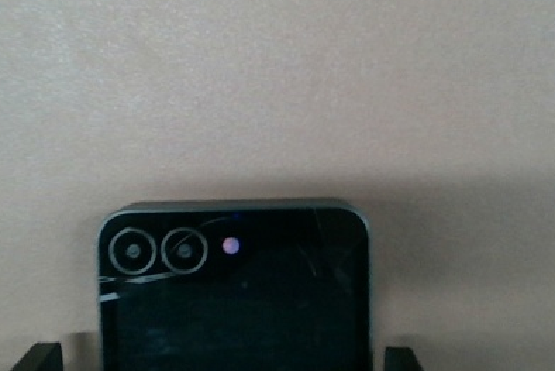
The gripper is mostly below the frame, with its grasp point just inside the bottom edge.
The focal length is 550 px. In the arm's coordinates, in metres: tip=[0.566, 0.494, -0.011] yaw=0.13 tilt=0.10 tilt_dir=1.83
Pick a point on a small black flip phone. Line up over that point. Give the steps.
Small black flip phone: at (234, 344)
Where the gripper would land: (228, 360)
Error right in the picture ≈ 0.004 m
Error up in the picture ≈ 0.014 m
Picture right, in the arm's axes = (cos(yaw), sin(yaw)) = (cos(0.13), sin(0.13)) = (0.992, 0.130)
Picture up, in the arm's axes = (-sin(yaw), cos(yaw)) = (-0.130, 0.992)
Move = error right · picture right + error up · picture up = 0.004 · (0.992, 0.130) + 0.014 · (-0.130, 0.992) = (0.002, 0.014) m
New position = tip + move = (0.566, 0.494) + (0.002, 0.014) = (0.568, 0.508) m
Length of the move = √(0.002² + 0.014²) = 0.014 m
Lined up already (within 0.02 m)? 0.014 < 0.02, so yes
